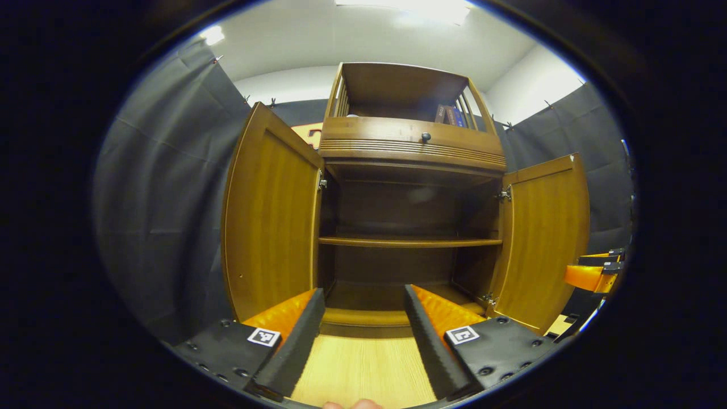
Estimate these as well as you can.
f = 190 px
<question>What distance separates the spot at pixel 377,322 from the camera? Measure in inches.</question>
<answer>16.6</answer>
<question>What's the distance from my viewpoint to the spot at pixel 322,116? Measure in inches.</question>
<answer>39.6</answer>
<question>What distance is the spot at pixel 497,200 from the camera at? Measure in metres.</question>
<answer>0.468</answer>
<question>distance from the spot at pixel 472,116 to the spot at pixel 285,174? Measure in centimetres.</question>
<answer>75.8</answer>
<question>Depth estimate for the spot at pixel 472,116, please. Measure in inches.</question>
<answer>22.4</answer>
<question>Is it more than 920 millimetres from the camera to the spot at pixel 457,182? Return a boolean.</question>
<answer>False</answer>
